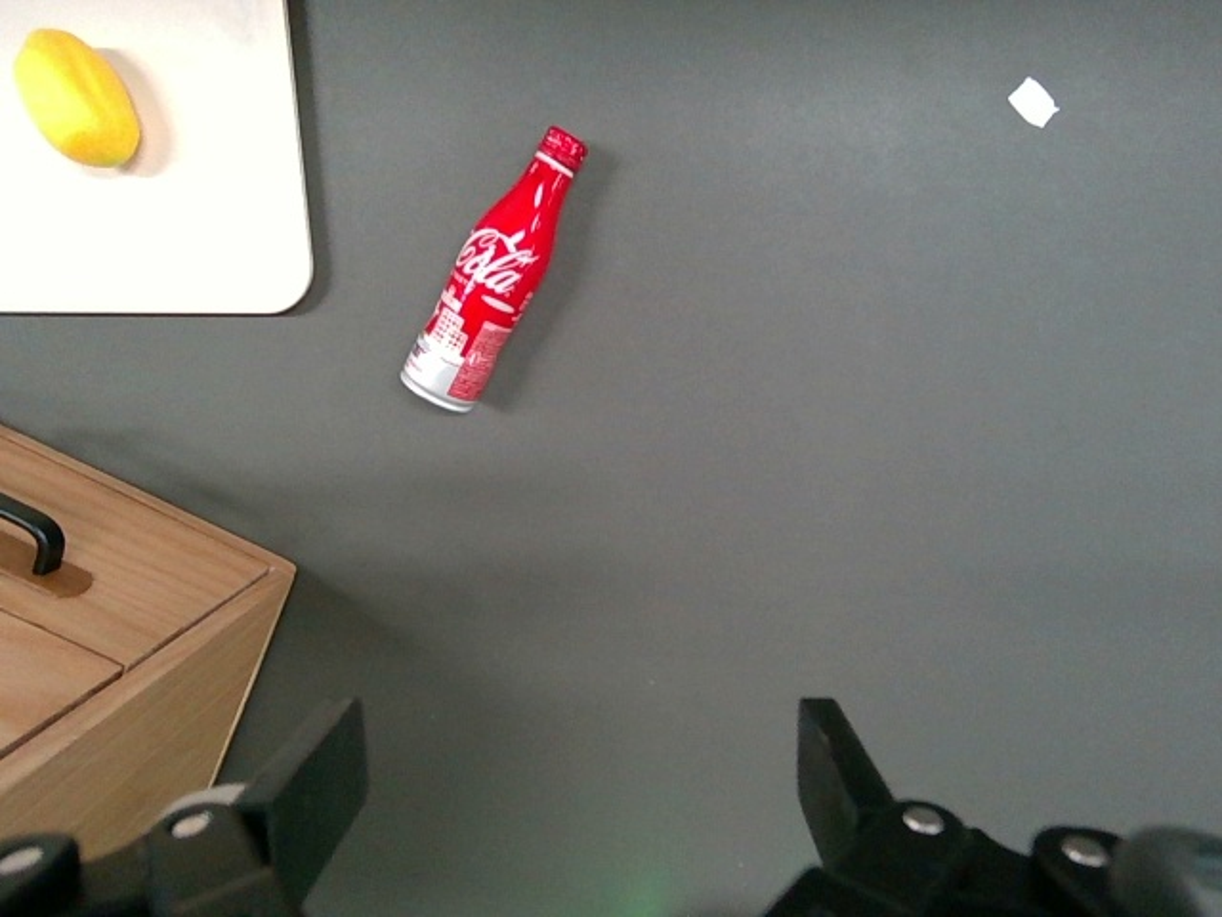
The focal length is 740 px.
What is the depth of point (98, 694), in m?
0.369
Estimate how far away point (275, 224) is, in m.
0.495
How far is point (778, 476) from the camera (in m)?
0.519
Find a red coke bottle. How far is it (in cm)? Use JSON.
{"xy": [489, 272], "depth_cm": 44.8}
